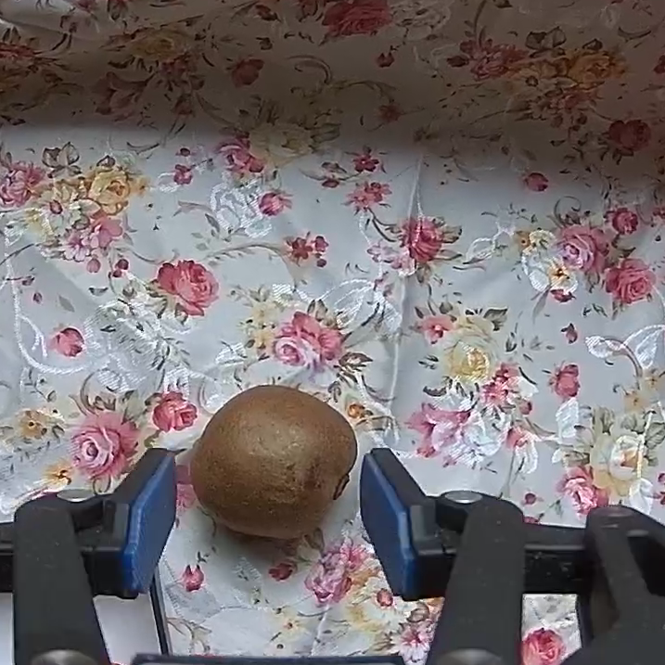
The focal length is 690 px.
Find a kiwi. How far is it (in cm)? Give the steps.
Pixel: (273, 460)
Edge pixels: (228, 529), (313, 396)
Size in the image = sqrt((313 - 228)^2 + (529 - 396)^2) = 158 px
Actual size: about 5.3 cm
Distance = focal length * actual size / size in the image = 690 * 5.3 / 158 = 23.1 cm
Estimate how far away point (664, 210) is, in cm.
31.3
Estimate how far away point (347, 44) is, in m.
0.288
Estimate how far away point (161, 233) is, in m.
0.290
